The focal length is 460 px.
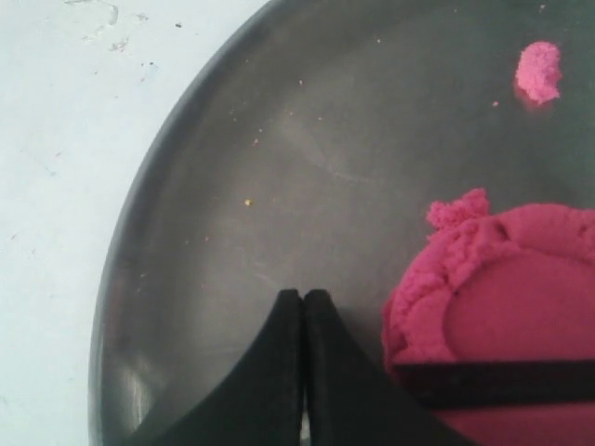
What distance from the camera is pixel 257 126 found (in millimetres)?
160

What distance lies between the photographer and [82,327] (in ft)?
0.506

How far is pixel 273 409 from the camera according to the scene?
6.8 centimetres

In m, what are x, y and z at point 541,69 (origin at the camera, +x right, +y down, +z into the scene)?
(0.075, -0.040, 0.141)

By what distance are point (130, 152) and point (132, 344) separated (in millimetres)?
74

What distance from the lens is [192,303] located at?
142mm

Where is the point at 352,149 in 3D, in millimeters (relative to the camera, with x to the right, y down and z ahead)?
(18, -17, 148)

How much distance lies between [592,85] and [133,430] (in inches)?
6.49

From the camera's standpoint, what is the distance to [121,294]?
0.147 metres

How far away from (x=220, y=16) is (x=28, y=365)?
0.496 feet

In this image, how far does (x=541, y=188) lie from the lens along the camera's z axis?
0.130m

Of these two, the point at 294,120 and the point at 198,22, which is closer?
the point at 294,120

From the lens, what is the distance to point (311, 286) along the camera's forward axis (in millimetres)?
134

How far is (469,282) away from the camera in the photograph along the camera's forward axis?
0.110m

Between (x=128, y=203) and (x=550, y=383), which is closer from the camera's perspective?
(x=550, y=383)

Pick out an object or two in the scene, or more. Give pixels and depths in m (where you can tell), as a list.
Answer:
- dark band [492,383]
- dough [520,308]: 0.105 m

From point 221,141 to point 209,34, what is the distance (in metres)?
0.060

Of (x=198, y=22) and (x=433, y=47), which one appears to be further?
(x=198, y=22)
